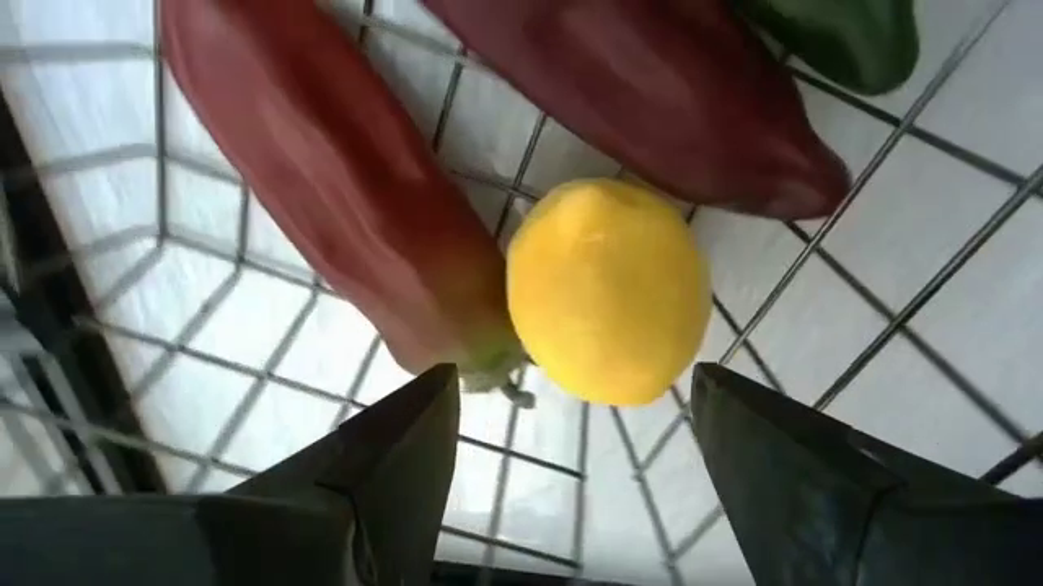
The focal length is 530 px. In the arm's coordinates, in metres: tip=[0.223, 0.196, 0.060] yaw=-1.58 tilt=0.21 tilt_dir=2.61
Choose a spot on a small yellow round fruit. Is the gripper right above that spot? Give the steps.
Small yellow round fruit: at (607, 266)
Spot straight below the gripper: (578, 335)
Gap right in the picture ≈ 0.006 m
Gap up in the picture ≈ 0.016 m
Picture right, in the arm's axes = (cos(yaw), sin(yaw)) = (cos(-1.58), sin(-1.58)) = (-0.009, -1.000)
Picture up, in the arm's axes = (-sin(yaw), cos(yaw)) = (1.000, -0.009)
Move = gap right * picture right + gap up * picture up = 0.006 * (-0.009, -1.000) + 0.016 * (1.000, -0.009) = (0.016, -0.006) m
Goal = tip + move = (0.223, 0.196) + (0.016, -0.006) = (0.239, 0.190) m
Length of the move = sqrt(0.016^2 + (-0.006)^2) = 0.017 m
Lined up (within 0.02 m)? 0.017 < 0.02, so yes
